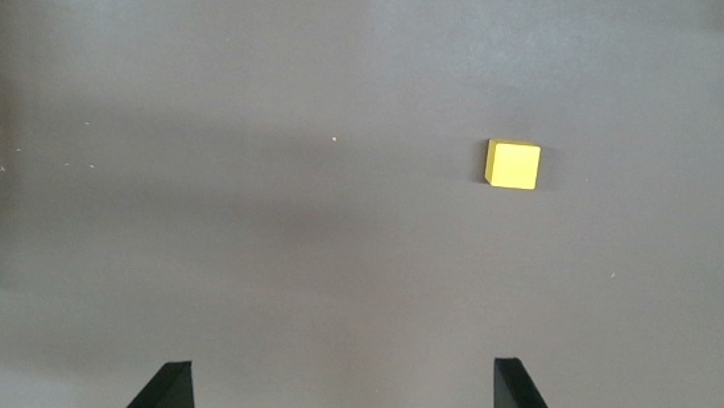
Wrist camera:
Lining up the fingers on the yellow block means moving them 16 centimetres right and 4 centimetres up.
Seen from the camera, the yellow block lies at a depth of 57 centimetres.
